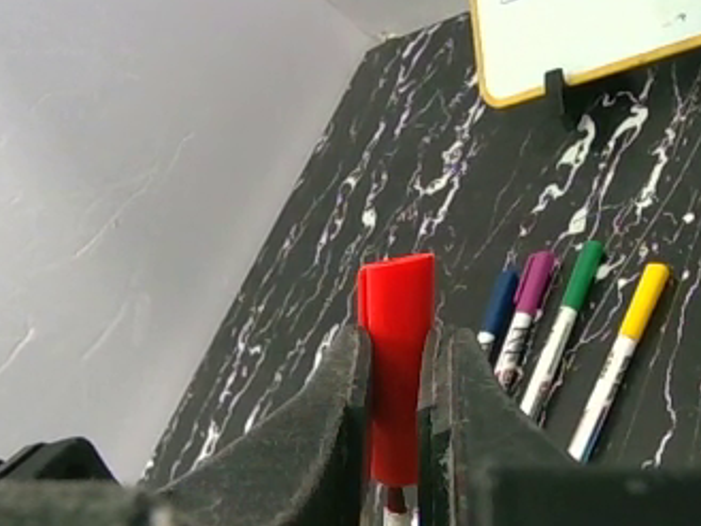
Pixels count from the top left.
### Say whether the spot at <96, 277> sits closer to the lens than the spot at <608, 237> does.
No

### When you look at this picture and think about how far things are from the camera, which would you say is nearer, the spot at <439, 99> or the spot at <621, 173>? Use a full sentence.
Of the spot at <439, 99> and the spot at <621, 173>, the one in front from the camera's view is the spot at <621, 173>.

### Depth to the spot at <439, 448>, please. Use a full sentence.
Along the camera's viewing axis, the spot at <439, 448> is 0.090m out.

### I'd like to know the distance between the spot at <621, 173> and the spot at <96, 277>. Use a full sentence.
The segment joining the spot at <621, 173> and the spot at <96, 277> has a length of 0.503m.

